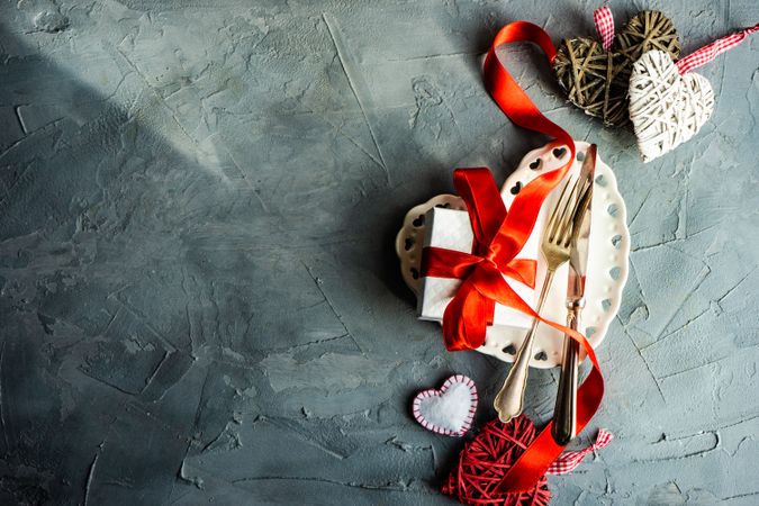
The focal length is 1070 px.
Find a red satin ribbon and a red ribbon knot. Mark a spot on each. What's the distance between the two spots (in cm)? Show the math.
Red satin ribbon: at (504, 251), depth ≈ 73.4 cm
Red ribbon knot: at (480, 262), depth ≈ 73.1 cm
Difference across the image ≈ 1.8 cm
Depth difference = 73.4 - 73.1 = 0.3 cm
Total distance = √(difference across the image² + depth difference²) = √(1.8² + 0.3²) = 1.8 cm
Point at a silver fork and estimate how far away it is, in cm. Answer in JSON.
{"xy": [553, 261], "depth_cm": 75.0}
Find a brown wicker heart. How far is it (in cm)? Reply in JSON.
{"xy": [613, 66], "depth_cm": 77.2}
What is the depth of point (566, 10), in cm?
80.2
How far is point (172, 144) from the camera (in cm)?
78.8
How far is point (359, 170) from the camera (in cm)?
79.1
